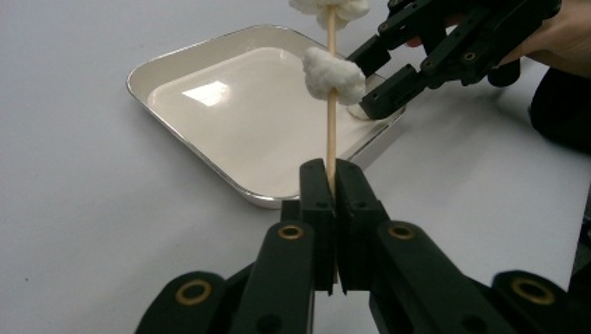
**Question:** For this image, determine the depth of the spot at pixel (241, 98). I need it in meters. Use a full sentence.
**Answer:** From the viewpoint of this photo, the spot at pixel (241, 98) is 0.221m away.

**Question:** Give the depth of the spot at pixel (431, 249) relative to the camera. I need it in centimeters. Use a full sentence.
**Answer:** From the lens, the spot at pixel (431, 249) is about 6.1cm away.

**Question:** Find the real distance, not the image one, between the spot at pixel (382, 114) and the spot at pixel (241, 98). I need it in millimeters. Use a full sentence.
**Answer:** Taking depth into account, the spot at pixel (382, 114) and the spot at pixel (241, 98) are 101mm apart.

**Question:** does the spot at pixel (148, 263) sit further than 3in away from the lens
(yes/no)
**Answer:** yes

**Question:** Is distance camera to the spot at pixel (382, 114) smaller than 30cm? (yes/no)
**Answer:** yes

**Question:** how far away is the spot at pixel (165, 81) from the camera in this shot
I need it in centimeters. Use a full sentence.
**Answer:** The camera is separated from the spot at pixel (165, 81) by 21.8cm.

